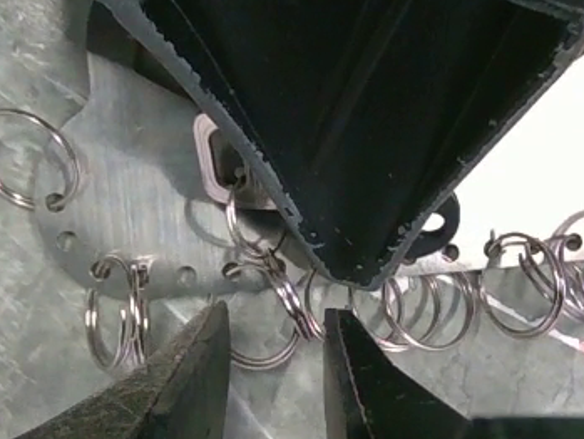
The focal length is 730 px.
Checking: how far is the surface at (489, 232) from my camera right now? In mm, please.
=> 171 mm
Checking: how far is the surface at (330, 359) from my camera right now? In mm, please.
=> 121 mm
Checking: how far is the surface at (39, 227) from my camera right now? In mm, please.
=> 160 mm
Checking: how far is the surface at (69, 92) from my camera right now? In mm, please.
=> 159 mm
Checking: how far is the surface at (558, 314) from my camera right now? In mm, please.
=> 174 mm
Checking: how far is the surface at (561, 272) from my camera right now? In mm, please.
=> 173 mm
